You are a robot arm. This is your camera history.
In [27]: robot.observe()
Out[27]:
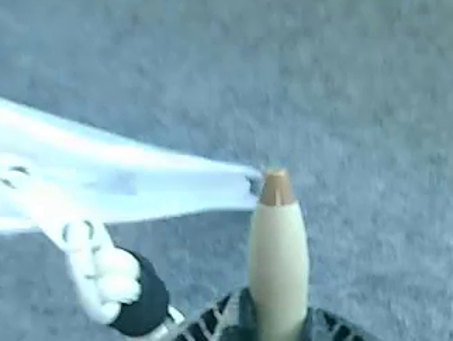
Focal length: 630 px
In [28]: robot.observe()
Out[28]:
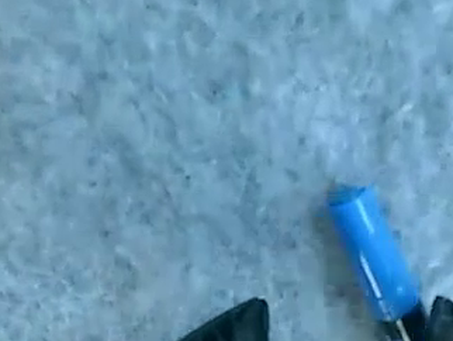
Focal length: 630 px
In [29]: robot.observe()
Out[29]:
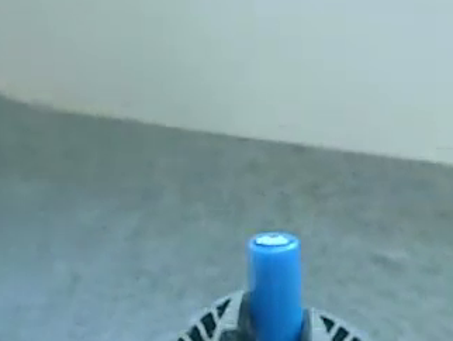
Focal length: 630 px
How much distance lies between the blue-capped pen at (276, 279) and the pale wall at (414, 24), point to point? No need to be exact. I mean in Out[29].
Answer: Estimated: 39 centimetres.
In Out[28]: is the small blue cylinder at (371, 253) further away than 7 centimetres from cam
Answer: Yes
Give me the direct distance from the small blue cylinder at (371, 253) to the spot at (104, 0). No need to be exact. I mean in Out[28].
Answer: They're about 7 centimetres apart.
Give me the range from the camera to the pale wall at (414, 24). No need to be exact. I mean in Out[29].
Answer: 47 centimetres from the camera.
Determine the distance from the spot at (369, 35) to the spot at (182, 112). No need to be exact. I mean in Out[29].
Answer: approx 22 centimetres
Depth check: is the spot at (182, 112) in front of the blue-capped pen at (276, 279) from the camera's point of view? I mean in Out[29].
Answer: No
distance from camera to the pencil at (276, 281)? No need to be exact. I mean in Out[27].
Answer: 12 centimetres from the camera.
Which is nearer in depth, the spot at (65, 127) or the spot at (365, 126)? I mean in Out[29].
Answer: the spot at (365, 126)
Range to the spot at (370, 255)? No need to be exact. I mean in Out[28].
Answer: Estimated at 11 centimetres.
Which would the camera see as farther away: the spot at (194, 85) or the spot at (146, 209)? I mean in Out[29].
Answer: That would be the spot at (194, 85).
